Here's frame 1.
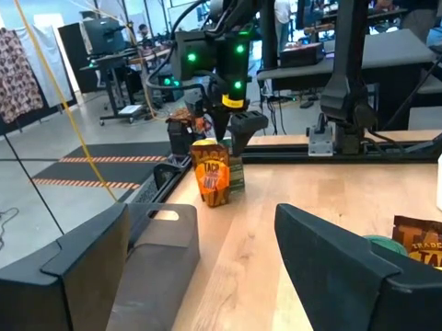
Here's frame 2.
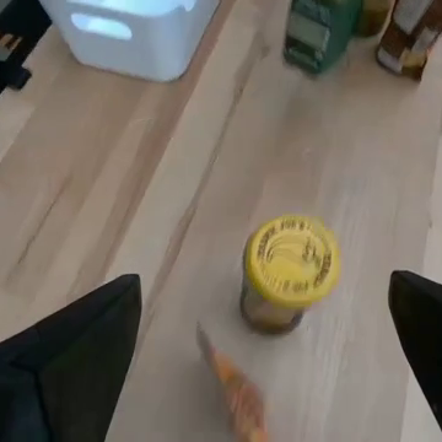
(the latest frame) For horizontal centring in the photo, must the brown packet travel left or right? left
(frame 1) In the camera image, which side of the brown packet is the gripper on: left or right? left
